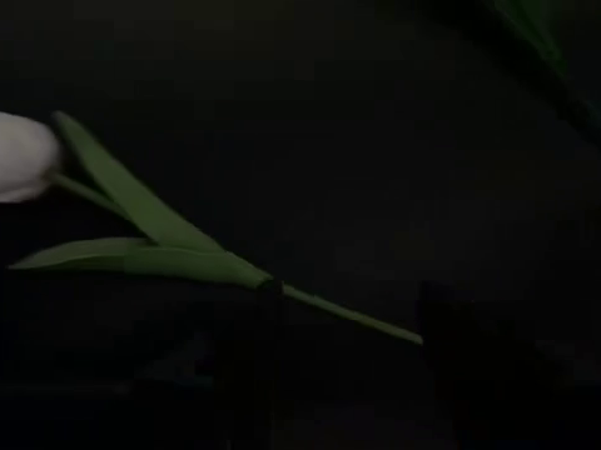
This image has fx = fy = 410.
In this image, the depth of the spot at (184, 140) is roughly 191 mm.
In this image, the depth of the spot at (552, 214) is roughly 233 mm.
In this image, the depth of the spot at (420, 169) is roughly 218 mm.
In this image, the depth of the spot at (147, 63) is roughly 196 mm.
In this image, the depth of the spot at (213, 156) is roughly 193 mm.
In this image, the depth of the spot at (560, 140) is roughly 247 mm.
